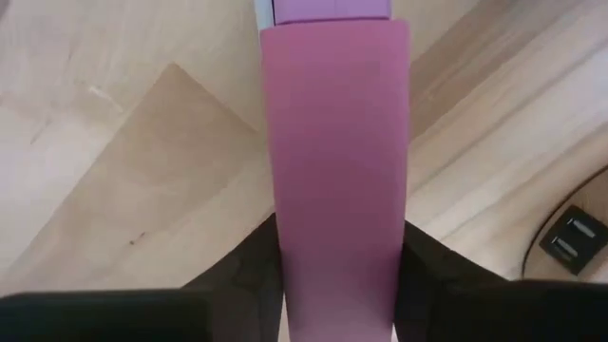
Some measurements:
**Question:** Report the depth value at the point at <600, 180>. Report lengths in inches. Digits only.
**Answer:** 6.0

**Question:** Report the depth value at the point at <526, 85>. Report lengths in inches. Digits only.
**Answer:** 5.1

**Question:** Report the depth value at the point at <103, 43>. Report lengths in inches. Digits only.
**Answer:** 4.2

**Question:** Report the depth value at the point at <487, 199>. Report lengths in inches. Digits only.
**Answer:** 6.2

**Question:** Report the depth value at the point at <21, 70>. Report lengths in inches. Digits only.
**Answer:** 4.3

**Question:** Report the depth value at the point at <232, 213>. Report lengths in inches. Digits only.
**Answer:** 5.8

